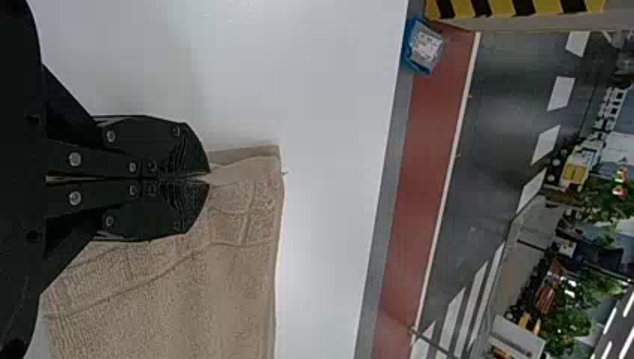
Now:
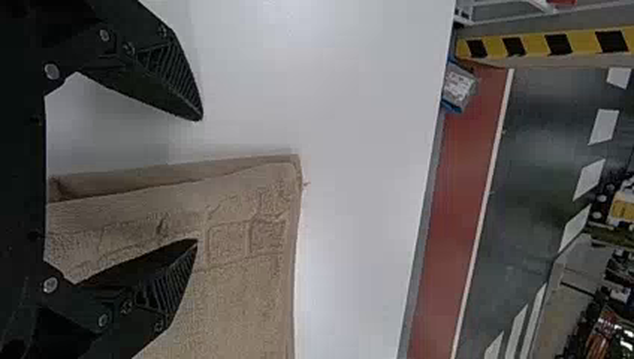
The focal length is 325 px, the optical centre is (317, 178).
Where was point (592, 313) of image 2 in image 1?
[543, 267]
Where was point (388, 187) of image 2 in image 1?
[352, 118]
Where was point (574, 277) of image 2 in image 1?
[529, 235]
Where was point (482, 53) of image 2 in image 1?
[450, 12]
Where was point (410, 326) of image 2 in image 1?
[380, 285]
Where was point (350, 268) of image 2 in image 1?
[316, 200]
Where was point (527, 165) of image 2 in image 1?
[490, 130]
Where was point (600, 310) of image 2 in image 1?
[549, 264]
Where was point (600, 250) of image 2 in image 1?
[552, 210]
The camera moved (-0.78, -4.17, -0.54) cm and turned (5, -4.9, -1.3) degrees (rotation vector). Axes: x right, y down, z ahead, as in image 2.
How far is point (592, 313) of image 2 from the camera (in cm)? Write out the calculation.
Same point in image 1: (543, 267)
Lens distortion: small
Corrected for the turn = (543, 267) rotated by (-5, 4.9, 1.3) degrees = (592, 312)
Parallax in y = 312 - 313 = -1 px, too small to triangulate
Depth: about 952.9 cm
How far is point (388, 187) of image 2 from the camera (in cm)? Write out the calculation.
Same point in image 1: (352, 118)
Lens distortion: small
Corrected for the turn = (352, 118) rotated by (-5, 4.9, 1.3) degrees = (381, 147)
Parallax in y = 147 - 187 = -40 px
Pixels from centre = 147 - 178 = -31 px
Depth = (focal length * move down - pixels from centre * move ahead) / parallax = (325 * (-4.17) - (-31) * (-0.54)) / (-40) = (-1355.25 - 16.74) / (-40) = -1371.99 / (-40) = 34.3 cm
